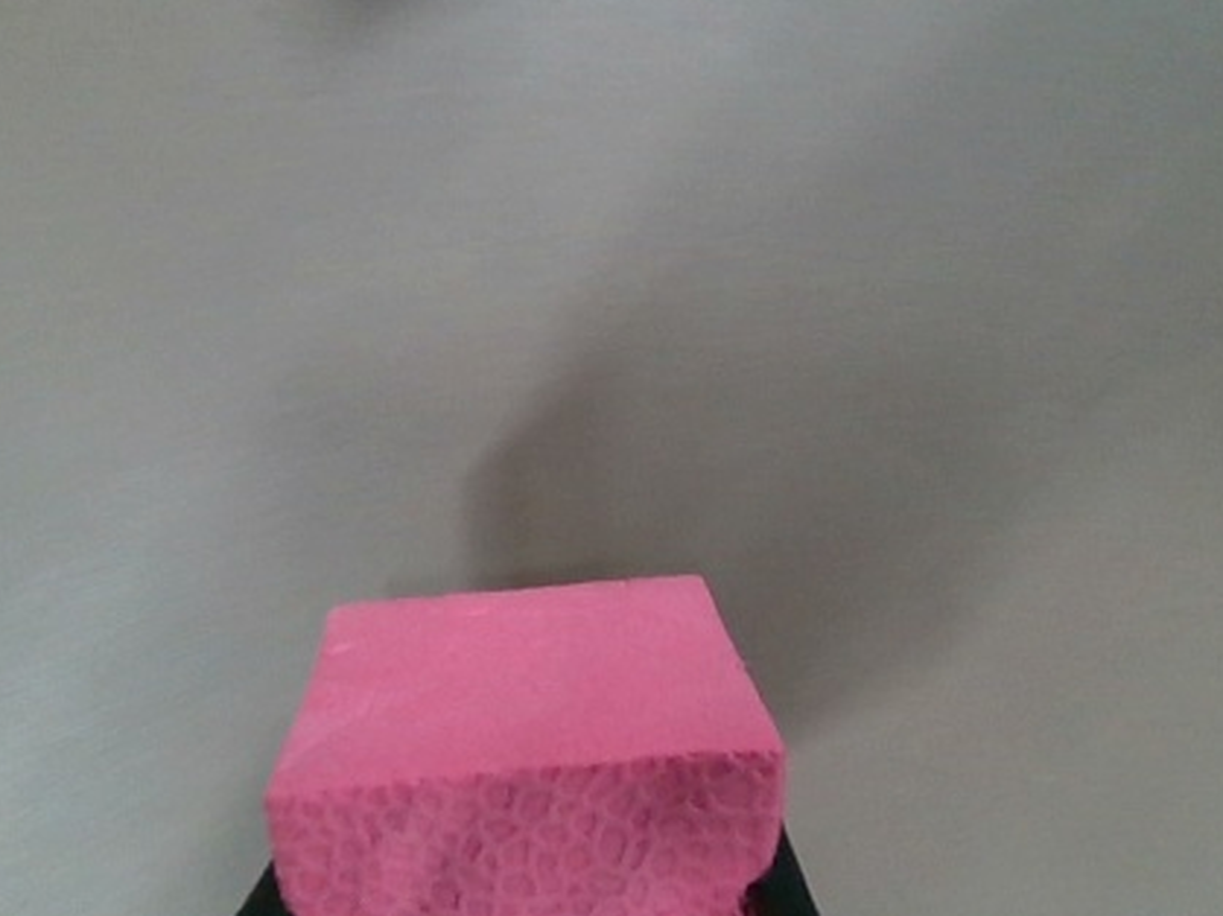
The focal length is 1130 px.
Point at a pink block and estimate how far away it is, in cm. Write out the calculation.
Position in the image: (526, 797)
Edges: (275, 862), (766, 862)
Size in the image = 766 − 275 = 491 px
Physical size ≈ 5.6 cm
Distance from the camera = focal length × physical size / size in the image = 1130 × 5.6 / 491 = 12.9 cm
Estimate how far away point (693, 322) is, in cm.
20.0
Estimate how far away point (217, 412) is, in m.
0.204
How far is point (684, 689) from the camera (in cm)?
14.1
